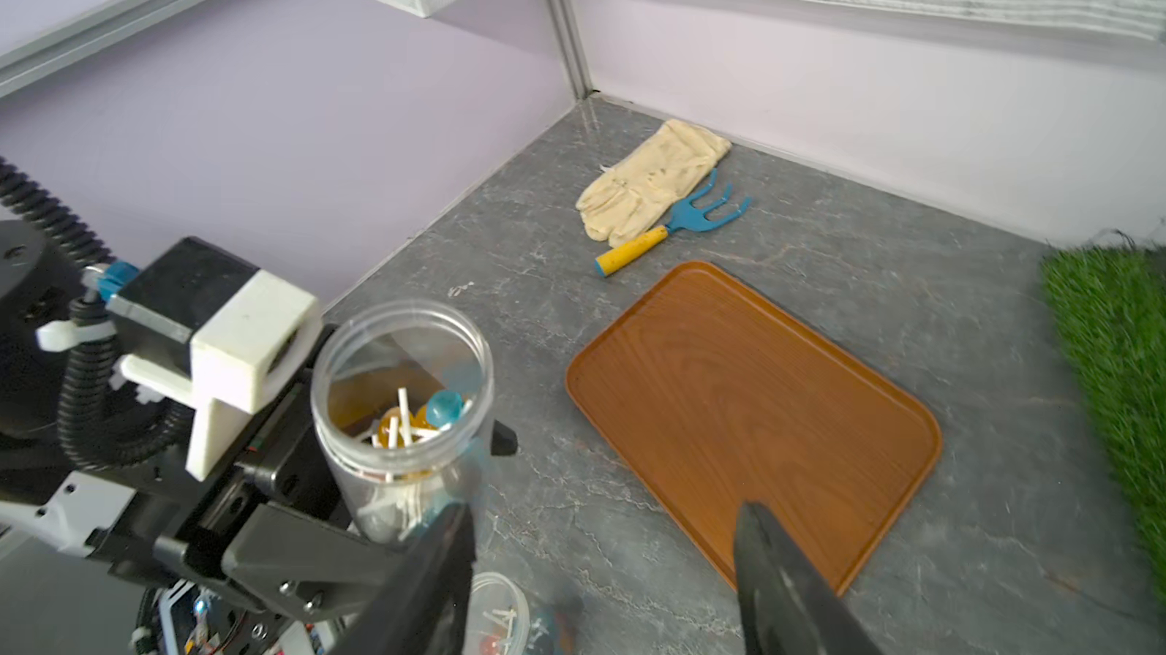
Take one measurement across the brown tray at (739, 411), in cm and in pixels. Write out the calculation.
Real size ≈ 22.3 cm
Opposite edges: (676, 521), (811, 330)
Apparent size = √((811 - 676)² + (521 - 330)²) = 234 px
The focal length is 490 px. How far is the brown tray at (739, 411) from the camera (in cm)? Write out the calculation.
Depth = focal length · real size / apparent size = 490 · 22.3 / 234 = 46.7 cm
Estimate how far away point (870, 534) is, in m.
0.387
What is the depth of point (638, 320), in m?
0.572
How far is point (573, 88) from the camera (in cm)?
96.1
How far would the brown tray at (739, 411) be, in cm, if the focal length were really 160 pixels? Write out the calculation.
Depth = focal length · real size / apparent size = 160 · 22.3 / 234 = 15.2 cm
